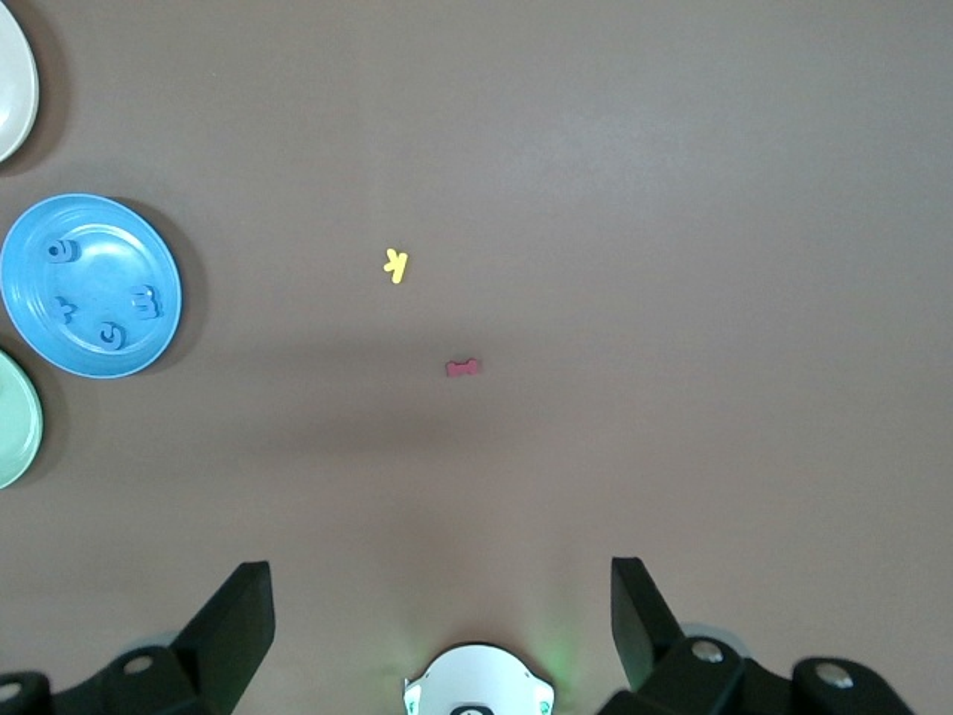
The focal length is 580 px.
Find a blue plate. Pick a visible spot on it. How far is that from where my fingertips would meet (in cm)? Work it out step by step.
Where the fingertips would meet: pixel (441, 569), depth ≈ 16.4 cm
Blue plate: pixel (94, 282), depth ≈ 63.2 cm
Forward = object depth - fingertip depth = 63.2 - 16.4 = 46.8 cm
Right of the fingertips ≈ -41.6 cm
Down from the fingertips ≈ -14.6 cm
Total distance = sqrt(forward^2 + right^2 + down^2) = sqrt(46.8^2 + (-41.6)^2 + (-14.6)^2) = 64.3 cm
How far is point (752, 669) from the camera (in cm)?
10.4
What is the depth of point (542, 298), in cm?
62.1
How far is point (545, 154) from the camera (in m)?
0.588
